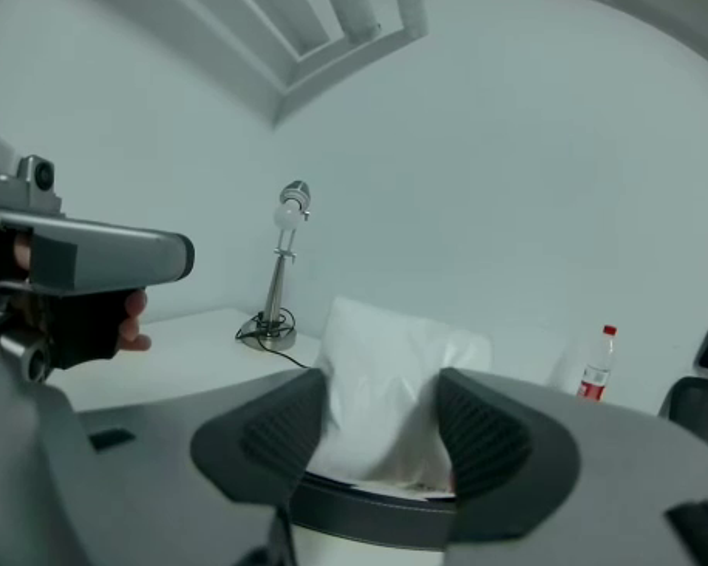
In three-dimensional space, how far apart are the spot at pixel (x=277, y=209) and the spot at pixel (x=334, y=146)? 17.1 in
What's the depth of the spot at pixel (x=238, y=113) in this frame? 24.5 in
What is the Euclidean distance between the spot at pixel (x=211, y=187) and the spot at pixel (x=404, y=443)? 31.3 in
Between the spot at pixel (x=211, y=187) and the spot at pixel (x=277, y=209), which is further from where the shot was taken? the spot at pixel (x=211, y=187)
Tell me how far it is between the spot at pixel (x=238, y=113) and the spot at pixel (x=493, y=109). 32.1 in
